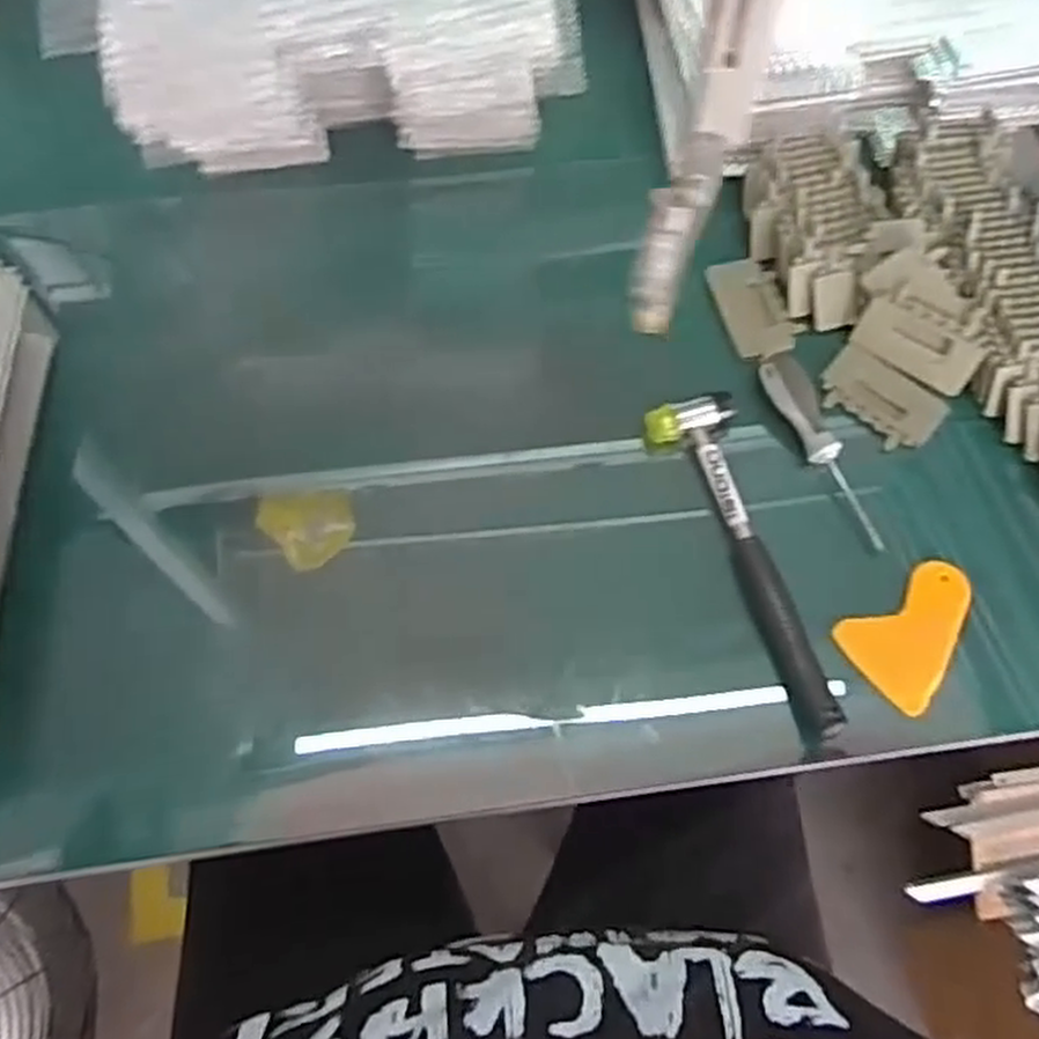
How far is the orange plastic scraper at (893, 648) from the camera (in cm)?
59.8
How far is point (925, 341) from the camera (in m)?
0.659
